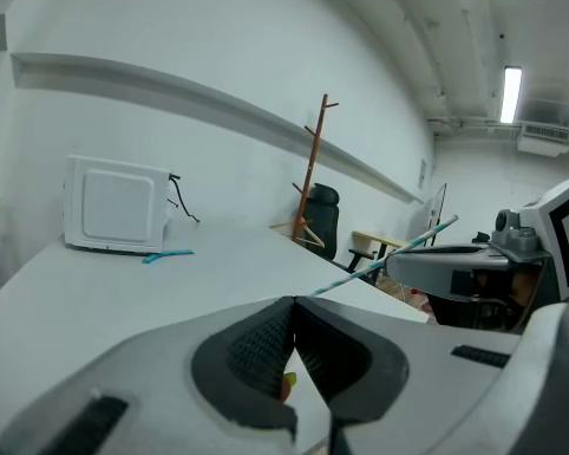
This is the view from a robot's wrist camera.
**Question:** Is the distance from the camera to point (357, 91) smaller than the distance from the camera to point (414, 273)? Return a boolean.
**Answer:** false

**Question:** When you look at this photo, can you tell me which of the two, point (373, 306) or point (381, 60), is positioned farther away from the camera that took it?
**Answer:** point (381, 60)

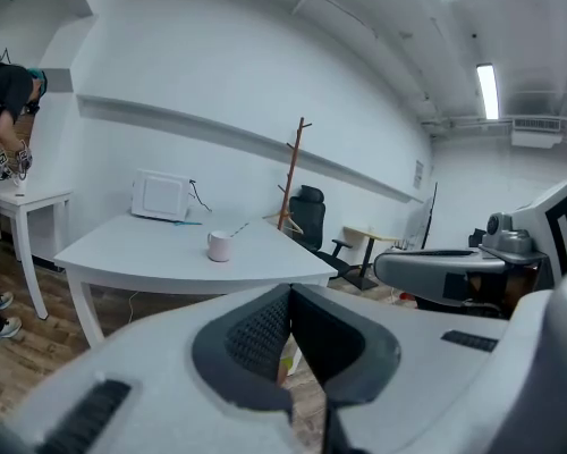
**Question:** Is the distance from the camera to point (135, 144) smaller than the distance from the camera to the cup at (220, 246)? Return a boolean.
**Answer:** false

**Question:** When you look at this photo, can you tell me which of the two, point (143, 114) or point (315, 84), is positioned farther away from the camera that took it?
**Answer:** point (315, 84)

